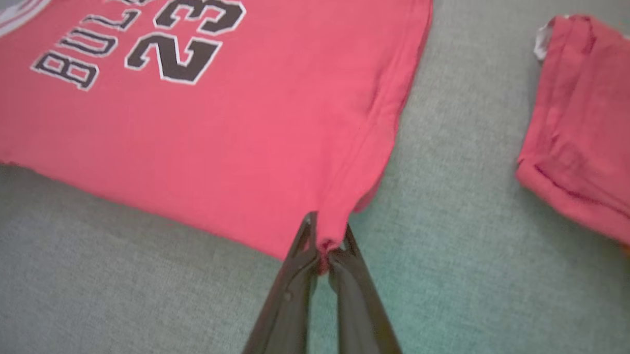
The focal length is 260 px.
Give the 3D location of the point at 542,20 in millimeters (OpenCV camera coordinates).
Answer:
(172, -119, 191)

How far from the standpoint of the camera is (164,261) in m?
0.153

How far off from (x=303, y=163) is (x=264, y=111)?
4.7 centimetres

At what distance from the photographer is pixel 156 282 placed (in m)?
0.150

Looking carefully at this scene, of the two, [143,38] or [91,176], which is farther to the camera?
[143,38]

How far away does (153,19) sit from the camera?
22.4 cm

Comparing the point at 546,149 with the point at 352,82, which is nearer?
the point at 546,149

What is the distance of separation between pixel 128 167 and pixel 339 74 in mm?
147

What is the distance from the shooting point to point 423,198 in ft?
0.472

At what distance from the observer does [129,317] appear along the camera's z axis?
0.483ft

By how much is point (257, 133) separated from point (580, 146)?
0.170 metres

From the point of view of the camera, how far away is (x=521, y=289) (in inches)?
4.84

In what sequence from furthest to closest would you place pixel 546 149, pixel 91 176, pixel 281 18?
pixel 281 18, pixel 91 176, pixel 546 149

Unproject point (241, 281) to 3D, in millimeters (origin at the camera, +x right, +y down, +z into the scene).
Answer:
(-42, 60, 142)

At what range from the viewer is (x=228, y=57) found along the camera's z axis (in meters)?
0.193

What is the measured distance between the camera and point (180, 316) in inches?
5.59

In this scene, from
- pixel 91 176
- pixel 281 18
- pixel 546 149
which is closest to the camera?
pixel 546 149

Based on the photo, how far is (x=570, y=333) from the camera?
113mm

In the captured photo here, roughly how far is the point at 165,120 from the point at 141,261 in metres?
0.093

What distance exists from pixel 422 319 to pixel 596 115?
0.445ft

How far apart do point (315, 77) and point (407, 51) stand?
6.4 centimetres

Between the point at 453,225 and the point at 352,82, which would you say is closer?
the point at 453,225

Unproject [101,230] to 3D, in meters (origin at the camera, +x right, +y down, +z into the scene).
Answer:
(-0.142, 0.035, 0.166)
